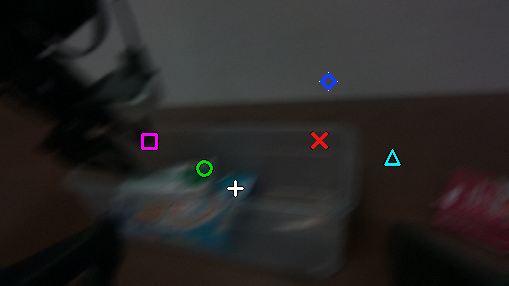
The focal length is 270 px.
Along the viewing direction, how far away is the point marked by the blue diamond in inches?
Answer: 22.9
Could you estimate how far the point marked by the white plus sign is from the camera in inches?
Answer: 13.3
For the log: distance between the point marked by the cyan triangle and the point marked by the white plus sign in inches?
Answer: 9.1
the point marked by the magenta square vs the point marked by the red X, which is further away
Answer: point marked by the magenta square
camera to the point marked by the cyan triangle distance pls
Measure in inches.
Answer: 15.1
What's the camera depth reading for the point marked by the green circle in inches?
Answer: 13.4
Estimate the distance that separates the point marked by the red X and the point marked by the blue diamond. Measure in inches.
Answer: 12.5
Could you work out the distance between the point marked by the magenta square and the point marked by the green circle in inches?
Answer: 3.5
